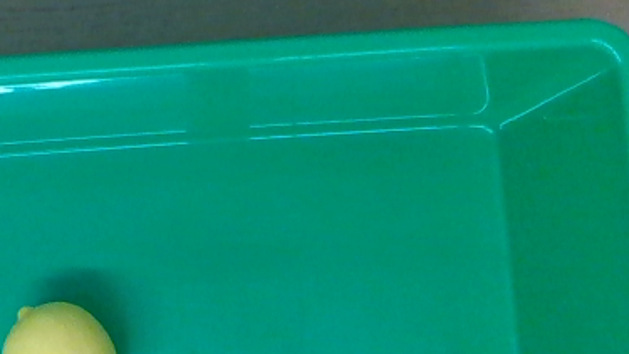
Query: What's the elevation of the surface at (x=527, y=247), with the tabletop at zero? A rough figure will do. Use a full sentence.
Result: Measured up from the tabletop, the surface at (x=527, y=247) is at 3 cm.
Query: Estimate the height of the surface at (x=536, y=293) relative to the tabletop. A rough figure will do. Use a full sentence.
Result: Measured up from the tabletop, the surface at (x=536, y=293) is at 3 cm.
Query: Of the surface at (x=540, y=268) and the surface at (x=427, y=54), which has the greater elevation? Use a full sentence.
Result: The one that's higher is the surface at (x=427, y=54).
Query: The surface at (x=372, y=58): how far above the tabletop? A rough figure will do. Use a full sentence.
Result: The surface at (x=372, y=58) is 13 cm above the tabletop.
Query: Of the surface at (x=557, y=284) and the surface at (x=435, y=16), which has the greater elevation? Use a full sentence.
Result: Of the surface at (x=557, y=284) and the surface at (x=435, y=16), the surface at (x=557, y=284) is higher.
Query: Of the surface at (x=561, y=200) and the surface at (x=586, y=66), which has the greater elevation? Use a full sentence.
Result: Of the surface at (x=561, y=200) and the surface at (x=586, y=66), the surface at (x=586, y=66) is higher.
